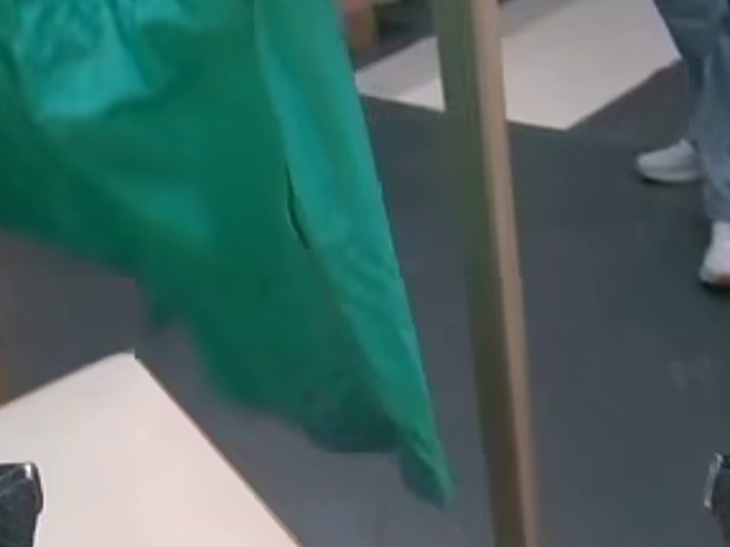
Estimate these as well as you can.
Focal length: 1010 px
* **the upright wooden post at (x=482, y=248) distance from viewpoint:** 74 cm
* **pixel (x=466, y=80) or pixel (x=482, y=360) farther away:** pixel (x=482, y=360)
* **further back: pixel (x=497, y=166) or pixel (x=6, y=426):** pixel (x=497, y=166)
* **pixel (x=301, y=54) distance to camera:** 46 cm
